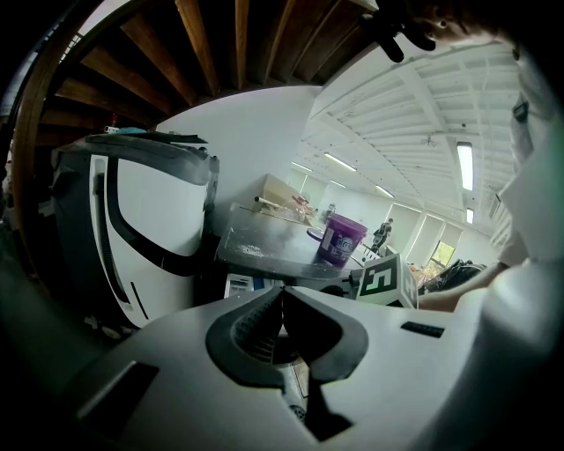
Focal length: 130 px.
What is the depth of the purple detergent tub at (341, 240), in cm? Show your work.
True size ≈ 13.0 cm
Edges: (323, 234), (355, 247)
Size in pixels = √((355 - 323)² + (247 - 234)²) = 35 px
Depth = focal length · true size / size in pixels = 130 · 13.0 / 35 = 48.3 cm
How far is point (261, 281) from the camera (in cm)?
34.3
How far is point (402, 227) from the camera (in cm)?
416.9
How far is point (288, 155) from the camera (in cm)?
160.1
